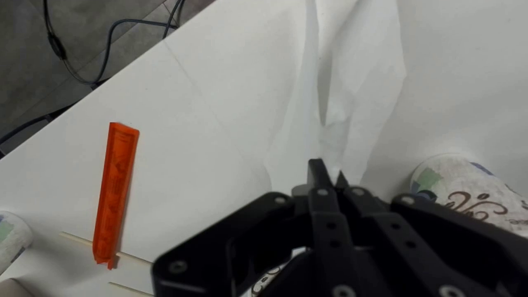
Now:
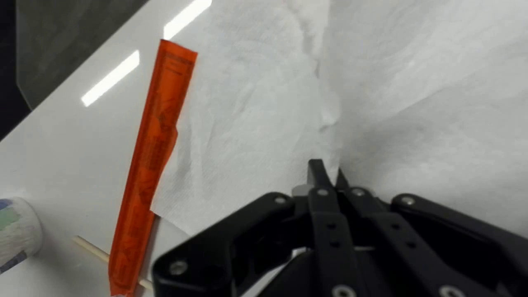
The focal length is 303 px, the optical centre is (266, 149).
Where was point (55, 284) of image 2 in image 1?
[50, 262]
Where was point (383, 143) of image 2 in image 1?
[246, 175]
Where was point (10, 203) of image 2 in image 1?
[3, 217]
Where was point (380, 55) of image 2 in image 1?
[238, 135]
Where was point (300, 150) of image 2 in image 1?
[203, 179]
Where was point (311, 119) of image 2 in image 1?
[207, 163]
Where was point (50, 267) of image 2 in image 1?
[43, 252]
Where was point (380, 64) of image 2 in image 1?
[238, 139]
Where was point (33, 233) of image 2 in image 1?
[26, 234]
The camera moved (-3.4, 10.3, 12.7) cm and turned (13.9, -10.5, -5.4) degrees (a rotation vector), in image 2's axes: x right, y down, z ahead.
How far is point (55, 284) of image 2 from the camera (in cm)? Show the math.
In image 1: (50, 262)
Lens distortion: small
Without the rotation = (50, 262) rotated by (-13.9, 10.5, 5.4) degrees = (94, 317)
Parallax in x = 94 − 55 = 39 px
Pixels from centre = 94 − 266 = -172 px
Depth = (focal length × move right − pixels from centre × move ahead) / parallax = (303 × (-3.4) − (-172) × 12.7) / 39 = (-1030.2 − (-2184.4)) / 39 = 1154.2 / 39 = 29.6 cm
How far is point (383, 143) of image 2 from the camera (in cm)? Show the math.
In image 1: (246, 175)
Lens distortion: small
Without the rotation = (246, 175) rotated by (-13.9, 10.5, 5.4) degrees = (296, 253)
Parallax in y = 253 − 143 = 110 px
Pixels from centre = 253 − 149 = 104 px
Depth = (focal length × move down − pixels from centre × move ahead) / parallax = (303 × 10.3 − 104 × 12.7) / 110 = (3120.9 − 1320.8) / 110 = 1800.1 / 110 = 16.4 cm
